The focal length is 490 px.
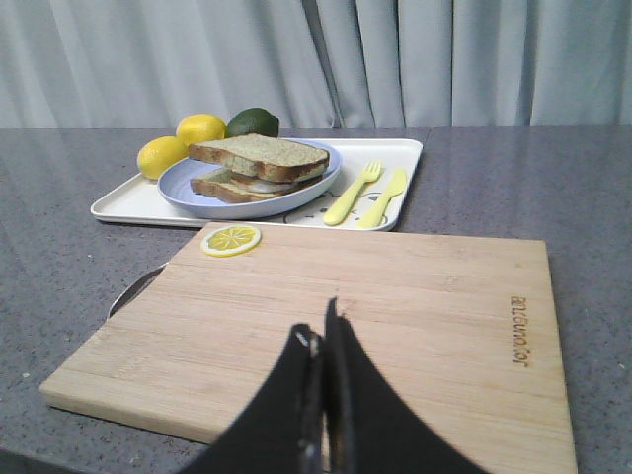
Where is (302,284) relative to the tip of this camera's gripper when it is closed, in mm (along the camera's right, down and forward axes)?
(-12, 17, 286)

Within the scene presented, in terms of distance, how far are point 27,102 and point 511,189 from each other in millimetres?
971

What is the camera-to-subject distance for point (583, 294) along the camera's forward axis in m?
0.379

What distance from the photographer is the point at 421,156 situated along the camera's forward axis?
670mm

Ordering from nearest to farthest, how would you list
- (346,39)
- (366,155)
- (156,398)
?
(156,398), (366,155), (346,39)

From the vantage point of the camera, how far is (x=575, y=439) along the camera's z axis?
271mm

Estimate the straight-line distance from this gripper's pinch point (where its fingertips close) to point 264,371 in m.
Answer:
0.218

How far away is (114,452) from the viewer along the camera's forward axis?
300 mm

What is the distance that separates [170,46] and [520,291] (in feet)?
2.421

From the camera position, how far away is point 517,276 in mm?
379

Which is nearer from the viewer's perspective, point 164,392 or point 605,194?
point 164,392

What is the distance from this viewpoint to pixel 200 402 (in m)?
0.306

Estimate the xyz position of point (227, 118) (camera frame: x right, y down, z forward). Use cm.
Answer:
(-15.5, -19.4, 88.5)

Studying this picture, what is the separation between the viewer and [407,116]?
2.559ft

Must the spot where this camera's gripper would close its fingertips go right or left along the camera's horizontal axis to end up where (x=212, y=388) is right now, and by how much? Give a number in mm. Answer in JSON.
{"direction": "left", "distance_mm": 67}

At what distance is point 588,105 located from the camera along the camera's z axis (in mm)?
692

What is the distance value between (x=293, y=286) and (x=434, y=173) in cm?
29.7

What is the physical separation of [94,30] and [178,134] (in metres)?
0.303

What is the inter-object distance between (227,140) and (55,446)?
15.17 inches

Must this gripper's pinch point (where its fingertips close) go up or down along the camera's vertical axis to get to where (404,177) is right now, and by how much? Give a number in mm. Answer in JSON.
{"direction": "up", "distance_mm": 91}

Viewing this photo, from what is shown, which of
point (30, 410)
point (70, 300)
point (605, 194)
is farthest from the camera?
point (605, 194)

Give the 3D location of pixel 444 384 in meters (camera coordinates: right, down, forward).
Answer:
(0.079, 0.095, 0.294)

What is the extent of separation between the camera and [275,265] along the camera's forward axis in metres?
0.433

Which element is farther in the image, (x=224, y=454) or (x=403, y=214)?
(x=403, y=214)

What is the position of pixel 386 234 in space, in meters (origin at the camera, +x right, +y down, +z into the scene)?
(0.070, 0.008, 0.459)

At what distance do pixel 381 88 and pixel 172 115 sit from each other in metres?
0.408

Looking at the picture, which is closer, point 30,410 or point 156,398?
point 156,398
